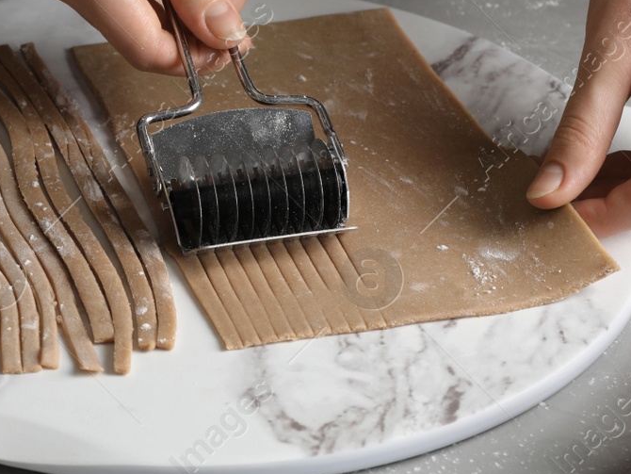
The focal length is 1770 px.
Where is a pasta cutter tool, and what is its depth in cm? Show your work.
Location: (243, 164)
Endpoints: (158, 110), (351, 228)
Apparent size = √((351 − 158)² + (228 − 110)²) = 226 px
Real size ≈ 9.1 cm
Distance = focal length × real size / apparent size = 1770 × 9.1 / 226 = 71.3 cm
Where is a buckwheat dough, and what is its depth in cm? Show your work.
Location: (389, 176)
Endpoints: (77, 50), (592, 281)
Apparent size = √((592 − 77)² + (281 − 50)²) = 564 px
Real size ≈ 24.0 cm
Distance = focal length × real size / apparent size = 1770 × 24.0 / 564 = 75.3 cm
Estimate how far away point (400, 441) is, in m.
0.639
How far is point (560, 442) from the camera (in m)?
0.653
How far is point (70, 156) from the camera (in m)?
0.774
